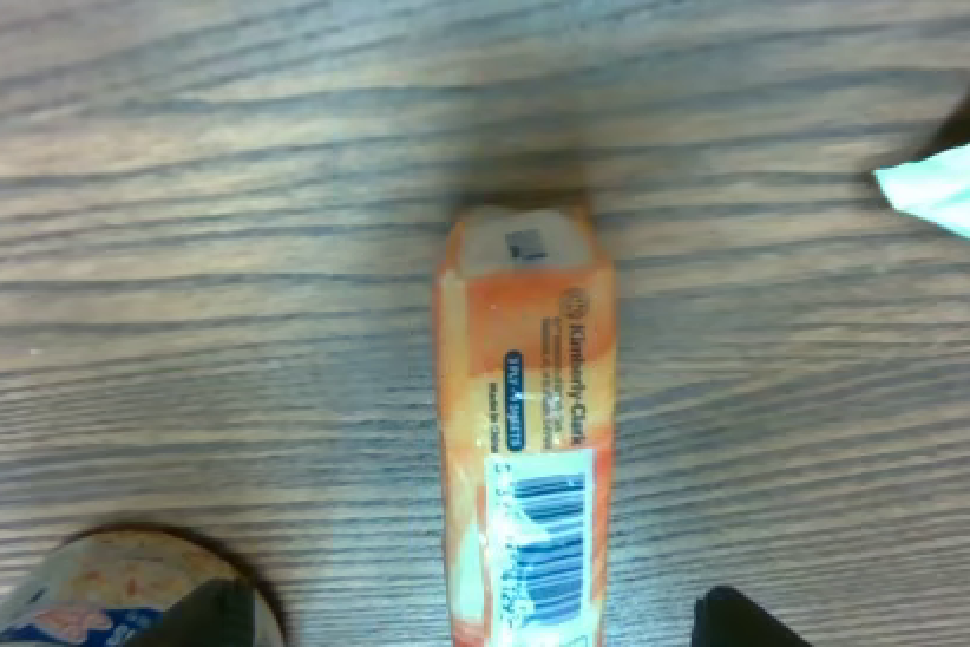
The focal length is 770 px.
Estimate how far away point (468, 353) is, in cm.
10.5
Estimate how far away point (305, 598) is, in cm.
18.4
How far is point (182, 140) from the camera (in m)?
0.151
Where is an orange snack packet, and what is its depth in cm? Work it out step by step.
Location: (522, 308)
Edges: (444, 455), (612, 455)
Apparent size = 612 - 444 = 168 px
True size: about 2.4 cm
Distance = focal length * true size / apparent size = 770 * 2.4 / 168 = 11.0 cm
